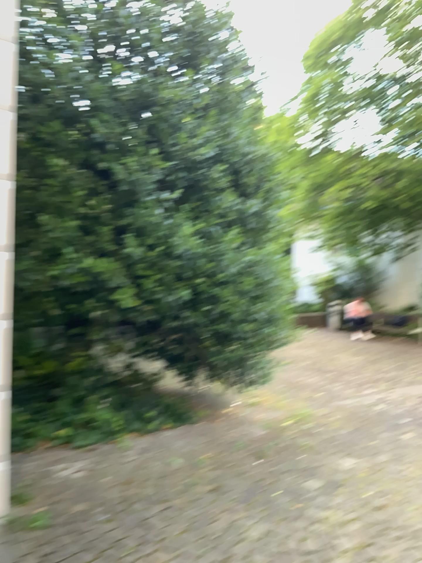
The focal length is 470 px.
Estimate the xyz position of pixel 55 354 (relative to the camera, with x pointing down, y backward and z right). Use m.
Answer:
(0.72, -4.29, -1.41)

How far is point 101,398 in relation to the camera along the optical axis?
14.5 feet

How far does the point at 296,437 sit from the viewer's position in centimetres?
417

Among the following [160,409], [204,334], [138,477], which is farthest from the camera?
[160,409]

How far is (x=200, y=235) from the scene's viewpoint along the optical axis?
152 inches

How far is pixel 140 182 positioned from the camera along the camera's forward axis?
3275 mm

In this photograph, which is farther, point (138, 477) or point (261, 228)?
point (261, 228)

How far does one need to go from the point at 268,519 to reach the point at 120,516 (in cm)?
83

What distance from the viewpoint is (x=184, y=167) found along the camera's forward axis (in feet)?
12.3

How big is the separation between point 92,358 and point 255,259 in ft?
5.98

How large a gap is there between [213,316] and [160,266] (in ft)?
2.33

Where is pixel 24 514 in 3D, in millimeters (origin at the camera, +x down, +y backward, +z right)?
(1303, -2566, -1013)

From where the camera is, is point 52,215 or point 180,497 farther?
point 52,215

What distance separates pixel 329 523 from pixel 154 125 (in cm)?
276

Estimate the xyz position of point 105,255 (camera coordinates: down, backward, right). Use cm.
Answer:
(-15, -345, -77)

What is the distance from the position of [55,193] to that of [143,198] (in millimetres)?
639

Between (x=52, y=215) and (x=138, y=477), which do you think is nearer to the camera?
(x=138, y=477)

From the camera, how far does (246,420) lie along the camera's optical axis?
4613mm

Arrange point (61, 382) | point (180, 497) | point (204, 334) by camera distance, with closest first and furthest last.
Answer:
point (180, 497), point (204, 334), point (61, 382)

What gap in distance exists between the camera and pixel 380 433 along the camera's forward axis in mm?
4430

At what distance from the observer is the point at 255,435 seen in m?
4.16

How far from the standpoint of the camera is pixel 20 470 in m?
3.12

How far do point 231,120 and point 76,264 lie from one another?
1.67 m
